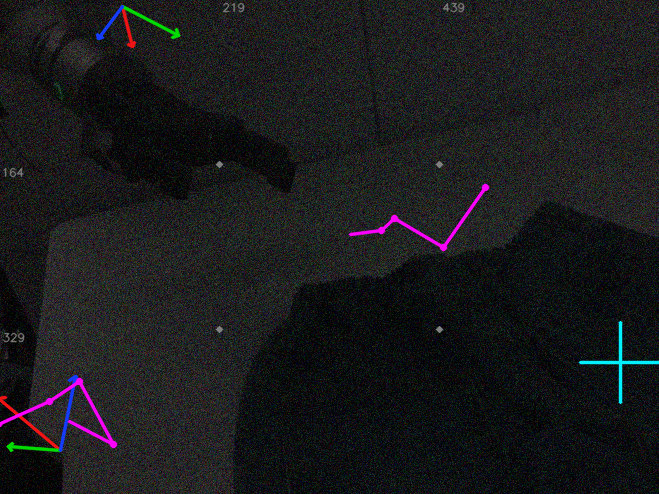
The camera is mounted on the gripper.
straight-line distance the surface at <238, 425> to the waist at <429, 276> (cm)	17.9
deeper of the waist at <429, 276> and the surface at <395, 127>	surface at <395, 127>
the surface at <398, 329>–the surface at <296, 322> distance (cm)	7.4
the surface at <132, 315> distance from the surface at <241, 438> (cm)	21.3
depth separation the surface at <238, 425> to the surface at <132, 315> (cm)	16.3
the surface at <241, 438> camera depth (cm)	45.6
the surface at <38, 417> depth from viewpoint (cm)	52.2
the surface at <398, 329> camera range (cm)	53.6
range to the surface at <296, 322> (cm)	55.4
